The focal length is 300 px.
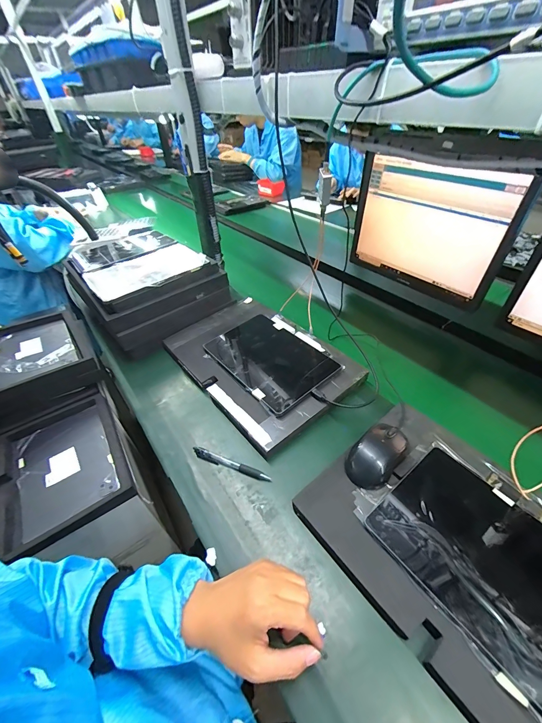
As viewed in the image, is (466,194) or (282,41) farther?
(466,194)

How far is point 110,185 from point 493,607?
2124 mm

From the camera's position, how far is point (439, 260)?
0.958 metres

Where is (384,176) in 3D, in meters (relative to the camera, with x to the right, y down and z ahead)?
(0.270, -0.438, 0.702)

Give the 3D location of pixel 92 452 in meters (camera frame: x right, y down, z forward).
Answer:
(-0.372, 0.190, 0.616)

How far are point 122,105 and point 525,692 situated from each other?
1.392 metres

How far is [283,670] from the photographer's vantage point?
0.915 feet

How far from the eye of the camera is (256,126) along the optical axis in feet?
5.918

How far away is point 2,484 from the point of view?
56.7cm

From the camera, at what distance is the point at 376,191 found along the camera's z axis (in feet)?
2.354

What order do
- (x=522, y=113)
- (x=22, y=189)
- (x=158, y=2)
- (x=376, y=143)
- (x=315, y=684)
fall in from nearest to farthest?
(x=522, y=113), (x=315, y=684), (x=376, y=143), (x=158, y=2), (x=22, y=189)

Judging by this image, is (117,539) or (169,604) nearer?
(169,604)

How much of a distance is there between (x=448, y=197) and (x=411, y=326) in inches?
12.90

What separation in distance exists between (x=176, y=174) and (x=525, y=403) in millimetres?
2171

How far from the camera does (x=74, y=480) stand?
579mm

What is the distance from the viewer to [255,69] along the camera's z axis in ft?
1.450

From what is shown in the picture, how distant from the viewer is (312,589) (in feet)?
1.177

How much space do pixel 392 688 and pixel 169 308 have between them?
0.683 meters

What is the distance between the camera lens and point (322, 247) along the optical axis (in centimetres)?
119.3

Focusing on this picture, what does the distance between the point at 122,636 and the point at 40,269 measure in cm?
104.8

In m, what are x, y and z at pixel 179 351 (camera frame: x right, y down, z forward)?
(-0.200, -0.022, 0.649)

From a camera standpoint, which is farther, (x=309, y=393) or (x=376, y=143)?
(x=309, y=393)

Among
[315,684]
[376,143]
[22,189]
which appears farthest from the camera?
[22,189]
